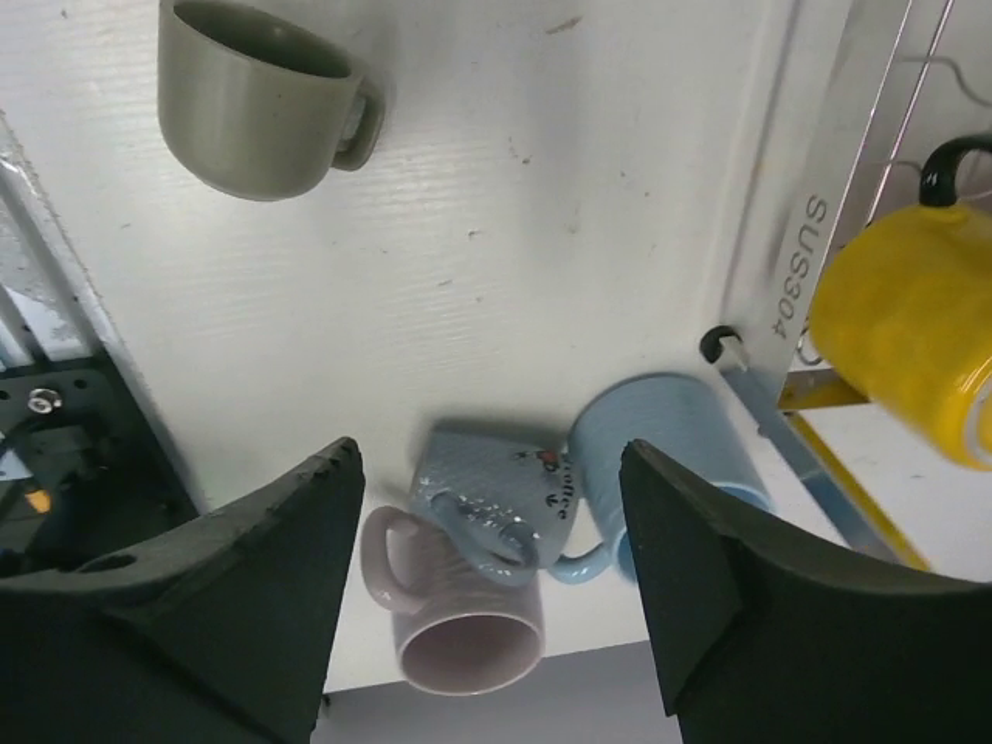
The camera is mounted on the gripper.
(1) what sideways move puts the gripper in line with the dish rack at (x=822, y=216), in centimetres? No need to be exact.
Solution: It's 13 cm to the right.
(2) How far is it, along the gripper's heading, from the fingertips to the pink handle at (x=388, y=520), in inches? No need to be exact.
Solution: Approx. 3 in.
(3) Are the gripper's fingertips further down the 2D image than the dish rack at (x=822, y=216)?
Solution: Yes.
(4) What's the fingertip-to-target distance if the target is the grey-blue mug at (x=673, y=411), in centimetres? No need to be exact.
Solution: 21 cm from the fingertips.
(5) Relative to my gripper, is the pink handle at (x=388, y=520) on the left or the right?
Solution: I'd say left.
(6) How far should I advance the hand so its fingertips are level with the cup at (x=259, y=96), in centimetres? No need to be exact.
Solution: The cup at (x=259, y=96) is 11 cm ahead.
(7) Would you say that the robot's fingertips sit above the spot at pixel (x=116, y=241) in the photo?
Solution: No.
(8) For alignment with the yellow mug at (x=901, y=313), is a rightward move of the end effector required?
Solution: Yes.
